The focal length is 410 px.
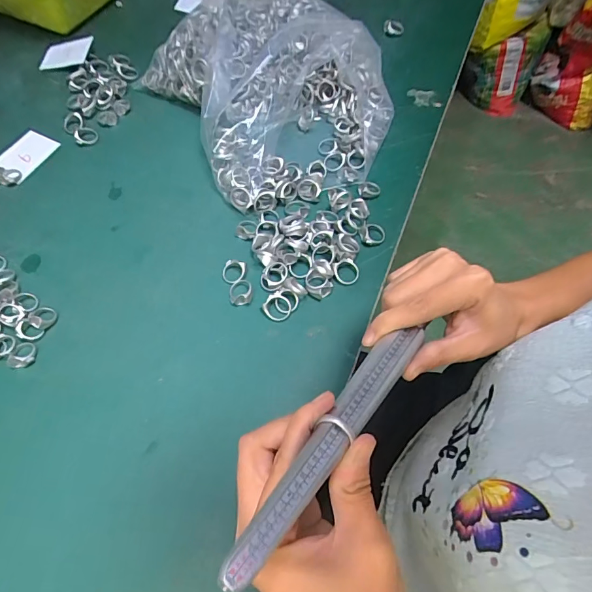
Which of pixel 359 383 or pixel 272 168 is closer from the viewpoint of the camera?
pixel 359 383

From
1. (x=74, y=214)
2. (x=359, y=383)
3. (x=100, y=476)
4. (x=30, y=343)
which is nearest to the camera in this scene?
(x=359, y=383)

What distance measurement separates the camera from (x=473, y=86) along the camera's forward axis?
170.4 centimetres

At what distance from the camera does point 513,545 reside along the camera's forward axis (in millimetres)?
190

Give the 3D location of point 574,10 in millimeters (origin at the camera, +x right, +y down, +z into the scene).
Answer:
(930, -956, 1518)

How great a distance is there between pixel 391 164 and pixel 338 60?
149mm

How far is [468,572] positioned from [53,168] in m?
0.574

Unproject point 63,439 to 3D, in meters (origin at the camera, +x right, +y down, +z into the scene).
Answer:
(-0.200, 0.123, 0.336)

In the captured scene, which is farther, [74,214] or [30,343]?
[74,214]

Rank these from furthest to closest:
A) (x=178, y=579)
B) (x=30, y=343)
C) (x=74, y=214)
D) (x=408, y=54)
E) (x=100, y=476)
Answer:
(x=408, y=54) > (x=74, y=214) > (x=30, y=343) > (x=100, y=476) > (x=178, y=579)

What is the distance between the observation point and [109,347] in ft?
1.261

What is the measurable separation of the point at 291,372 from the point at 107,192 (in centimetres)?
31.1

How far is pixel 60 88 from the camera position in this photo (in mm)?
580

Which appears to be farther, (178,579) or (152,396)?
(152,396)

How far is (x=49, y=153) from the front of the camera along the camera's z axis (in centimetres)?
51.7

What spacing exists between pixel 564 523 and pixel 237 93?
0.525 m

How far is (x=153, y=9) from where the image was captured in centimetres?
73.3

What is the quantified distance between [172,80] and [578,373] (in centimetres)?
54.3

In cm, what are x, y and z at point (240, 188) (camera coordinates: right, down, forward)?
(-6.1, -11.4, 45.1)

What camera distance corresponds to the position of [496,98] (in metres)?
1.740

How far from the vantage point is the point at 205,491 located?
1.047ft

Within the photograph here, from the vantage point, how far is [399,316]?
0.253 metres

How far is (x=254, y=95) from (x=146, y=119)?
14.5 cm
